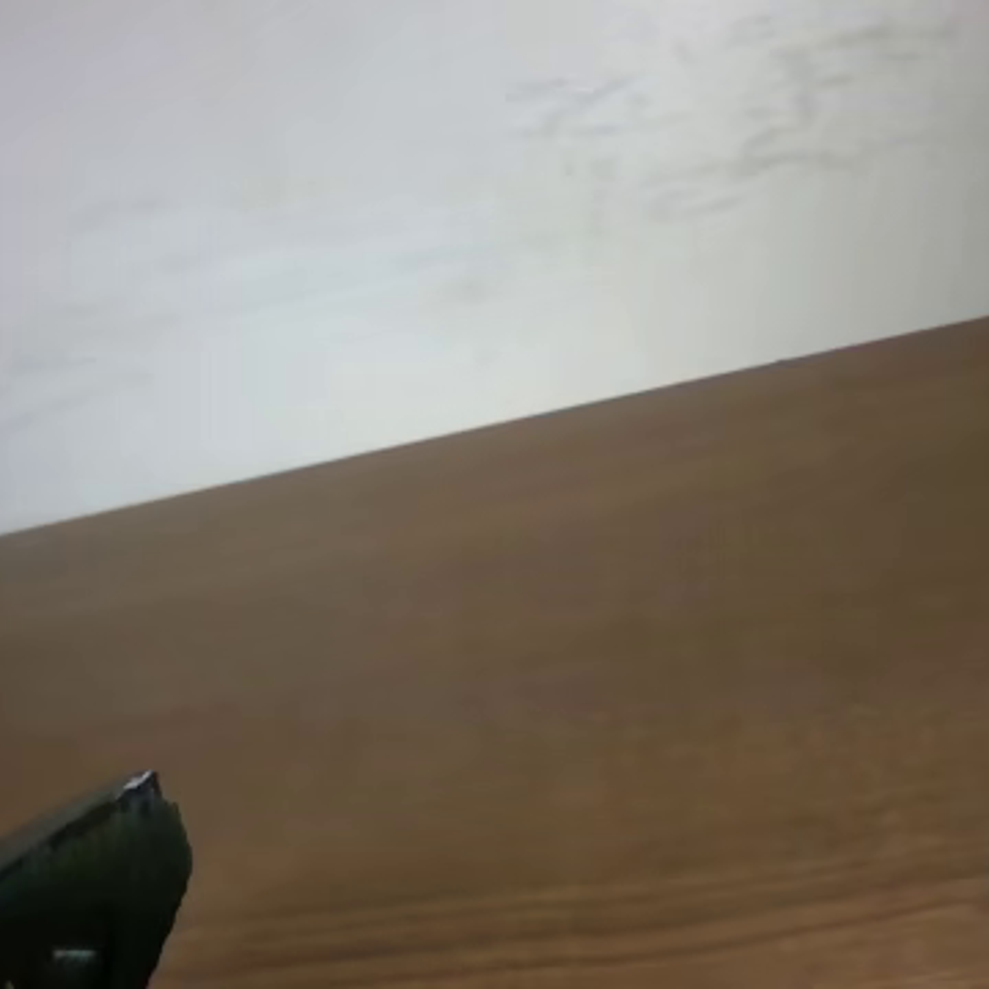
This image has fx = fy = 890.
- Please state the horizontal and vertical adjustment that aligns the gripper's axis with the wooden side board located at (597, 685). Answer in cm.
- You'd move 0.3 cm to the right and 15.8 cm down.
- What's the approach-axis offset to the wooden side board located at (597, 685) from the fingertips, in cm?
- 23.5 cm from the fingertips.
